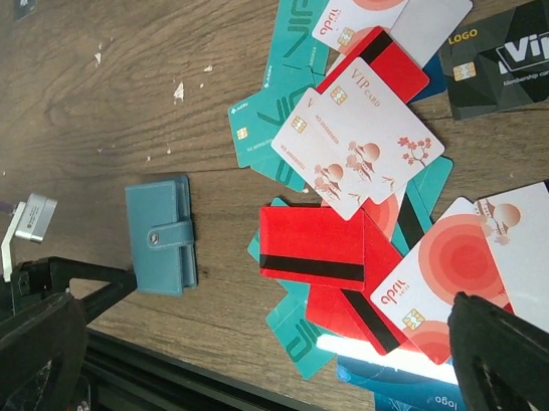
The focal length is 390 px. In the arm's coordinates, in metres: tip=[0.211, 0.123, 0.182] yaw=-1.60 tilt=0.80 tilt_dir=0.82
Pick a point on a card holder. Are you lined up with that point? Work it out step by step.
Card holder: pixel (159, 215)
Going straight down, the gripper lands at: (444, 248)
Error right in the picture ≈ -0.243 m
Error up in the picture ≈ 0.014 m
Picture right, in the arm's axes = (cos(yaw), sin(yaw)) = (cos(-1.60), sin(-1.60)) = (-0.029, -1.000)
Picture up, in the arm's axes = (-sin(yaw), cos(yaw)) = (1.000, -0.029)
Move = error right * picture right + error up * picture up = -0.243 * (-0.029, -1.000) + 0.014 * (1.000, -0.029) = (0.021, 0.243) m
Target = tip + move = (0.211, 0.123) + (0.021, 0.243) = (0.232, 0.366) m
Length of the move = sqrt(0.021^2 + 0.243^2) = 0.244 m
Lined up (within 0.02 m)? 0.244 >= 0.02, so no
